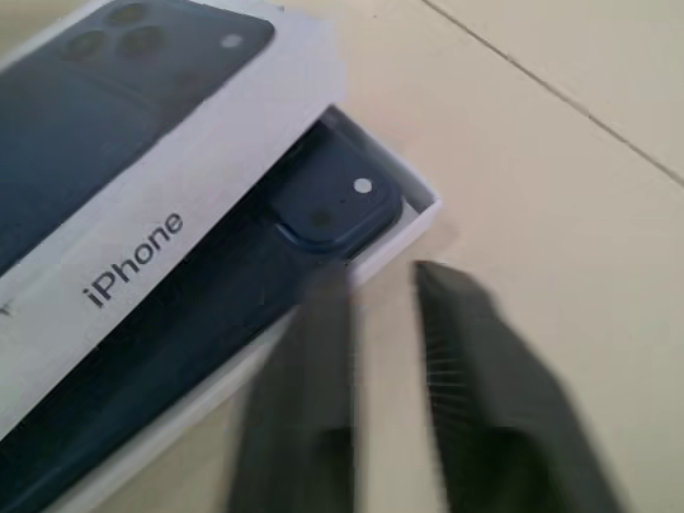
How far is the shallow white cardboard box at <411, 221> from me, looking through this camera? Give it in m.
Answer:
Approx. 0.150 meters
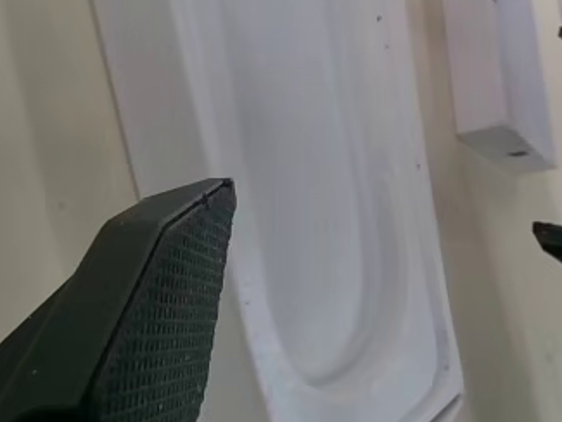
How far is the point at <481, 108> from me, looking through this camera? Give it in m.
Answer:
Approx. 0.351 meters
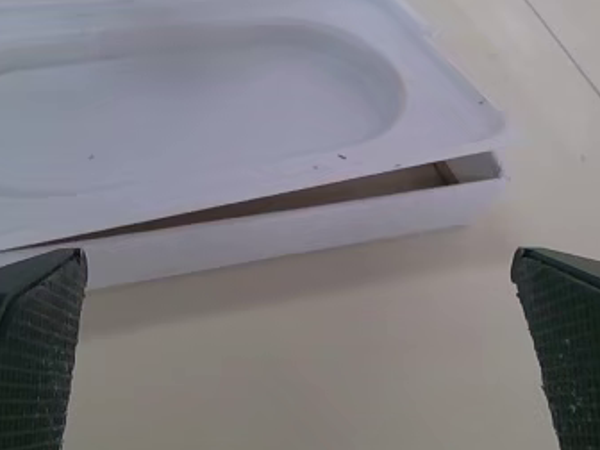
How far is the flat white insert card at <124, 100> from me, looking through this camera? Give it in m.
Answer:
Approx. 0.184 meters
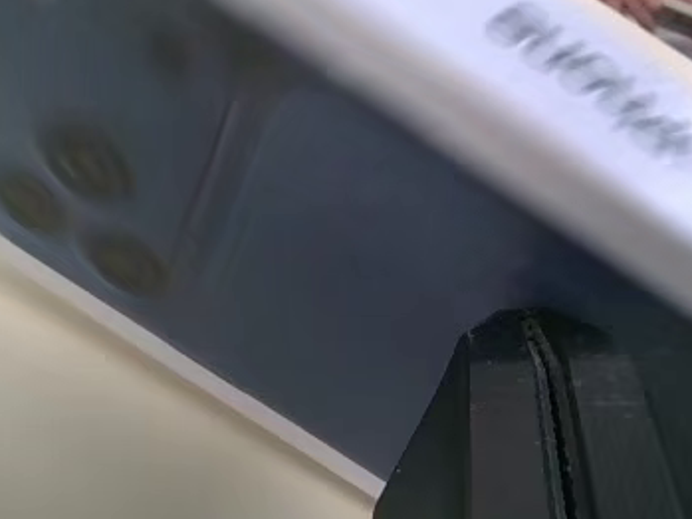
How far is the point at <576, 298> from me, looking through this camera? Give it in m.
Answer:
Approx. 0.090 meters
